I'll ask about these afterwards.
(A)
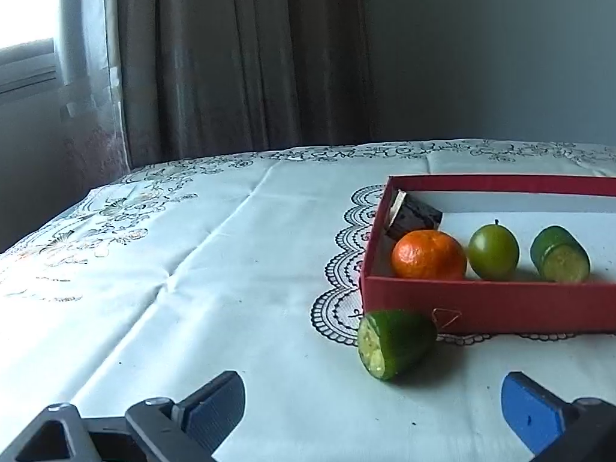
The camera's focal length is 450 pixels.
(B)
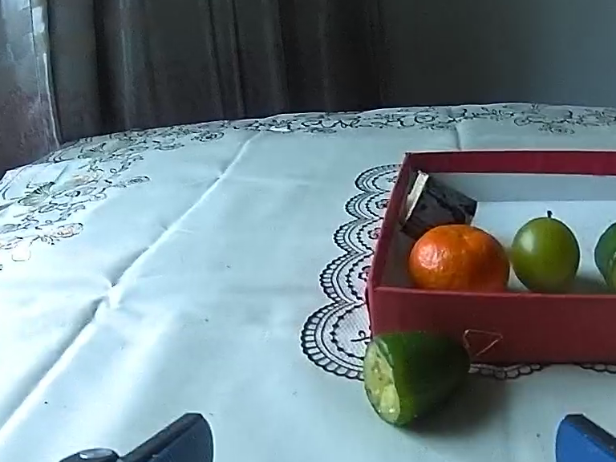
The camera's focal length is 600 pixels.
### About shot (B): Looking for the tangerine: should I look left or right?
right

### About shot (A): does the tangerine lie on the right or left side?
right

